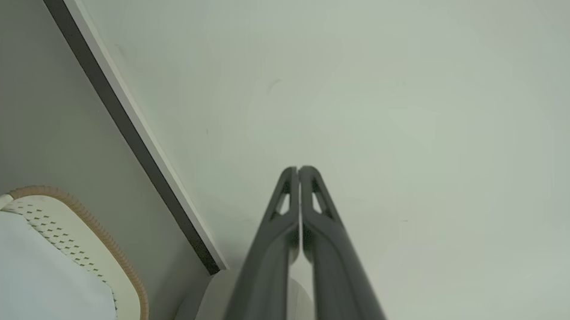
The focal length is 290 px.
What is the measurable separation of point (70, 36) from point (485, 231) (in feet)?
3.33

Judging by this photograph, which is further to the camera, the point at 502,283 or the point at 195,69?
the point at 502,283

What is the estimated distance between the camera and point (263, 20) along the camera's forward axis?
0.51 metres

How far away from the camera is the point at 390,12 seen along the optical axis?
0.47 metres

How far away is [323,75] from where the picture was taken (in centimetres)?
54.7

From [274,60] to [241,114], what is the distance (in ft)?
0.45

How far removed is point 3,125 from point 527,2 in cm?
84.6

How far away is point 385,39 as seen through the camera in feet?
1.64

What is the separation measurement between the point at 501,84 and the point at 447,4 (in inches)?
7.18

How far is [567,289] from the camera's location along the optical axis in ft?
2.53

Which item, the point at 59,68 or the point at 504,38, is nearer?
the point at 504,38

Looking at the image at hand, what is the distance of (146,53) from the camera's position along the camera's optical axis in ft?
1.87

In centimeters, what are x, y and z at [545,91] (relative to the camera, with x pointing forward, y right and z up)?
(50.5, 47.6, 12.5)

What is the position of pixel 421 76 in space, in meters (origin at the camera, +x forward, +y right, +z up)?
(0.525, 0.251, 0.154)

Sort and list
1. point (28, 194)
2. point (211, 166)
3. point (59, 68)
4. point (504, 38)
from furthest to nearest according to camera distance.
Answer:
1. point (211, 166)
2. point (59, 68)
3. point (504, 38)
4. point (28, 194)

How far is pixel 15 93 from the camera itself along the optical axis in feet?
1.54

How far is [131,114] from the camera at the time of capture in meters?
0.64

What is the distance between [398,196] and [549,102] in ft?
1.11

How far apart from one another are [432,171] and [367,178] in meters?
0.14

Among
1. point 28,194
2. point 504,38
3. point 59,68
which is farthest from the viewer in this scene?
point 59,68

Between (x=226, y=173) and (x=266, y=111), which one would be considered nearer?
(x=266, y=111)

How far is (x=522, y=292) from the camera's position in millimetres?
802

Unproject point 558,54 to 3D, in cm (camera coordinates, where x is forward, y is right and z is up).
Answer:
(46.8, 46.9, 18.2)
